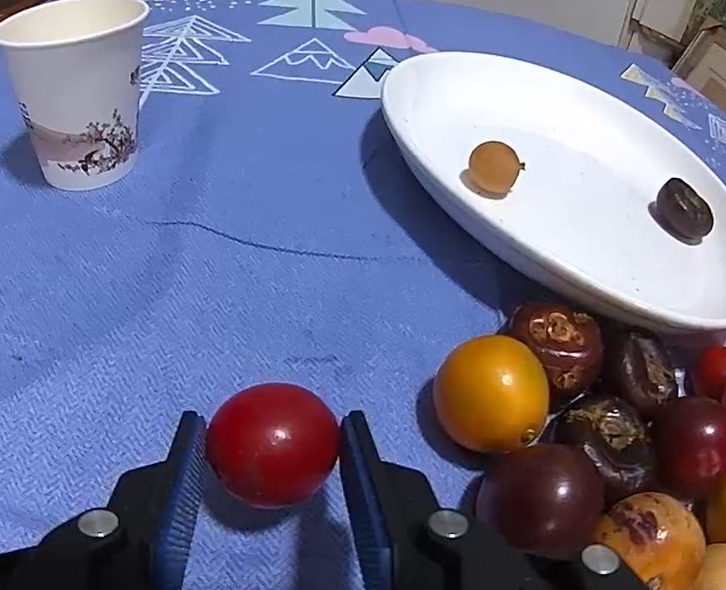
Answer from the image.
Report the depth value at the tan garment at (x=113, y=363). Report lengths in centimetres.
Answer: I can't spot any tan garment.
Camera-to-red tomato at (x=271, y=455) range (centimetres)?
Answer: 11.0 cm
